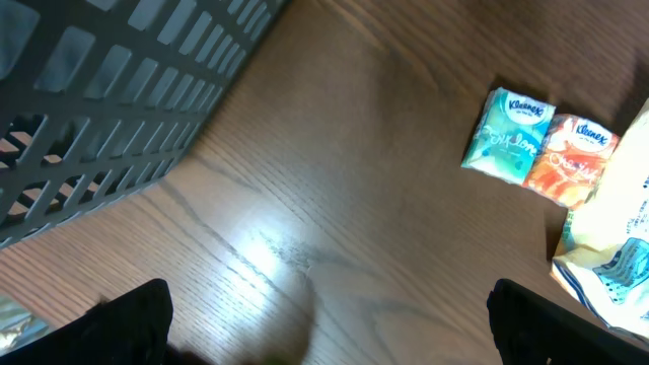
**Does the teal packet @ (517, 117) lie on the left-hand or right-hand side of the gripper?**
right

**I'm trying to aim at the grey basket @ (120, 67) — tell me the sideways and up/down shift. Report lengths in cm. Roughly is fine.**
10 cm left; 5 cm up

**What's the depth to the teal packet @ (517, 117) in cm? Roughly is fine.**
about 28 cm

